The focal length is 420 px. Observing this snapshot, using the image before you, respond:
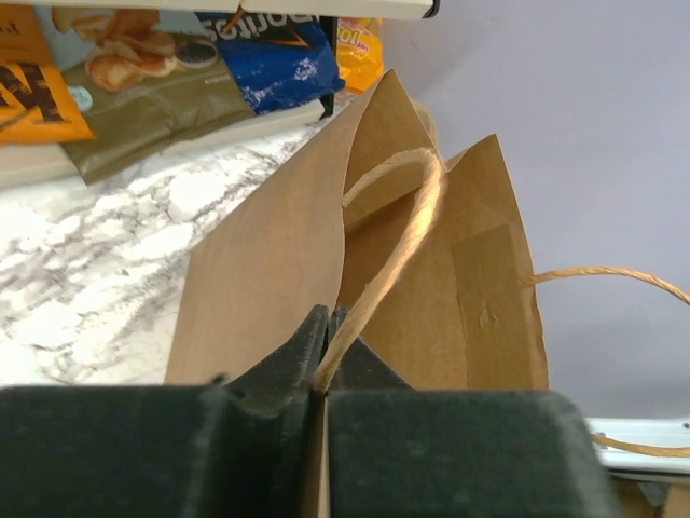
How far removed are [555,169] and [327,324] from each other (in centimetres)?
60.6

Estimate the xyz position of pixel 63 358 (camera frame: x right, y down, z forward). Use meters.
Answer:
(-0.238, 0.079, 0.348)

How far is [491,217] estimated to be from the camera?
0.841 ft

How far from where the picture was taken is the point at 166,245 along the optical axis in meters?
0.428

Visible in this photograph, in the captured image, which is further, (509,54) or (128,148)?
(509,54)

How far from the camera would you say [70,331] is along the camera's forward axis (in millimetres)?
357

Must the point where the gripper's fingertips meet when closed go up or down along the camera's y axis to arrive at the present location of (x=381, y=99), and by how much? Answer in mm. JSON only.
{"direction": "up", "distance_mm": 104}

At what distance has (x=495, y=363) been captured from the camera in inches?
9.40

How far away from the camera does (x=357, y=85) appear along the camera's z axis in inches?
24.70

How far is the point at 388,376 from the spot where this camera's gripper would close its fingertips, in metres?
0.065

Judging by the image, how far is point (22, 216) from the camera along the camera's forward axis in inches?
14.17

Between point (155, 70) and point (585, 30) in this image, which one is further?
point (585, 30)

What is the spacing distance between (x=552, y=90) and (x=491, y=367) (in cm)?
50.2

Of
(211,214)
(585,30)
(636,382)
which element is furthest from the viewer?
(636,382)

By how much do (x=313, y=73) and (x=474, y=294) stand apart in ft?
1.227

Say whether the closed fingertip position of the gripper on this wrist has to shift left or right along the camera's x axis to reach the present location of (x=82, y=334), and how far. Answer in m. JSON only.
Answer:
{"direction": "left", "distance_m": 0.223}

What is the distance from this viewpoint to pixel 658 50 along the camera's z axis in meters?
0.494

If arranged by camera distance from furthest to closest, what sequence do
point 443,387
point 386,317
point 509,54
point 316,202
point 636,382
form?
1. point 636,382
2. point 509,54
3. point 386,317
4. point 443,387
5. point 316,202

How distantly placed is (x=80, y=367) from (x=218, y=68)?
324mm

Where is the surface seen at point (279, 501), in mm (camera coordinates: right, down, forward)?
(-10, 34, 60)

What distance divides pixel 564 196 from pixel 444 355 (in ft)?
1.549

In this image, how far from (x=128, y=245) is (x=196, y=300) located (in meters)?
0.110

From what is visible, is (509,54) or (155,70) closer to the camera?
(155,70)

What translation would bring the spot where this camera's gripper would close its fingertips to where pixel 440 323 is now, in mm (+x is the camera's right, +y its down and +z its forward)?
(66, 20, 125)

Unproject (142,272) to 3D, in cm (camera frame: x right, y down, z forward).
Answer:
(-19.9, 0.8, 40.7)

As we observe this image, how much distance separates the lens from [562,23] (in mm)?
549

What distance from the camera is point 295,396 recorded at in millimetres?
74
